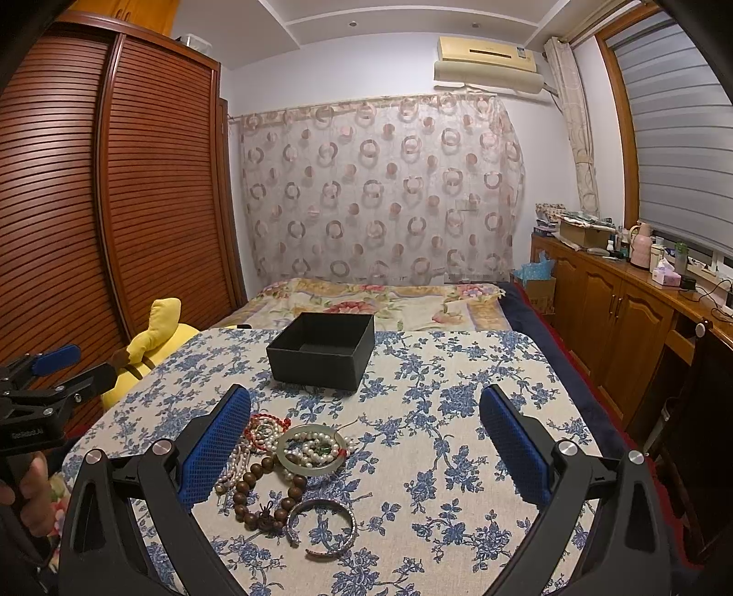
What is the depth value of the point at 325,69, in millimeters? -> 1690 millimeters
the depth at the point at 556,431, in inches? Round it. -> 10 inches
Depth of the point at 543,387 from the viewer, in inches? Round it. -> 13 inches
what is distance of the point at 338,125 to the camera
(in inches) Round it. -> 74 inches
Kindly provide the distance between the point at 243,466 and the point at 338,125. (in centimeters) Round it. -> 229 centimeters
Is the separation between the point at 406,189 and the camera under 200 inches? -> Yes
